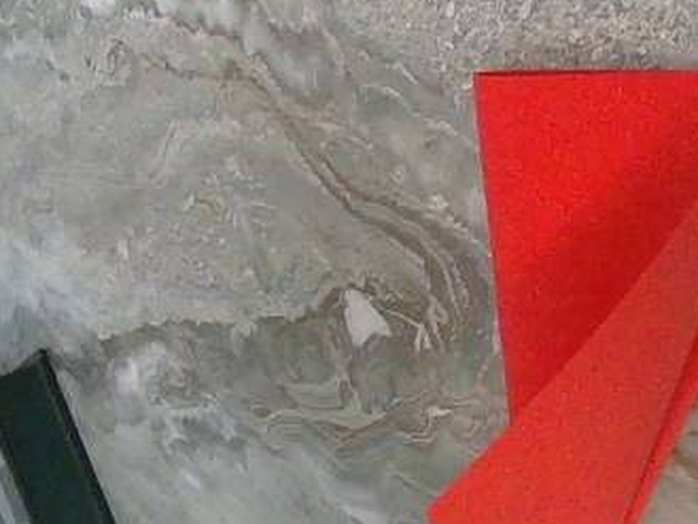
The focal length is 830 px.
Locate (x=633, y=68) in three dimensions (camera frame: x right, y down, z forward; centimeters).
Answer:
(5.5, -3.8, 15.4)

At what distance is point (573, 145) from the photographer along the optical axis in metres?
0.169

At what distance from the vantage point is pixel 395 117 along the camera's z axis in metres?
0.216

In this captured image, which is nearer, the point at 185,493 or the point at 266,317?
the point at 266,317

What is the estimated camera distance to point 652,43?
0.149m

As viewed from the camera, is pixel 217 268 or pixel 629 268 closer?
pixel 629 268

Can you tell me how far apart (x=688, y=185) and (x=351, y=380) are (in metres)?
0.147

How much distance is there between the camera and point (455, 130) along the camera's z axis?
0.199 m

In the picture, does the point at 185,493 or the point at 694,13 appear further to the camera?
the point at 185,493

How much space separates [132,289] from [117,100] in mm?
93

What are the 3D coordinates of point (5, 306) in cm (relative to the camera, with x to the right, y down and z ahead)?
(-23.1, 3.0, 60.4)

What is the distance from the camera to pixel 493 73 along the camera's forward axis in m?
0.184

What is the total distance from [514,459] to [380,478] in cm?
13.0

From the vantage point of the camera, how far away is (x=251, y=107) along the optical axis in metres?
0.272

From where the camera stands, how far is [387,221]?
0.761 ft

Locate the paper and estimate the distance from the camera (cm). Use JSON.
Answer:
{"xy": [641, 236], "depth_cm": 16.1}

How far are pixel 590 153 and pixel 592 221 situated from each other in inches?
0.58

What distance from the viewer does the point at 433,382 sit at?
0.236 m
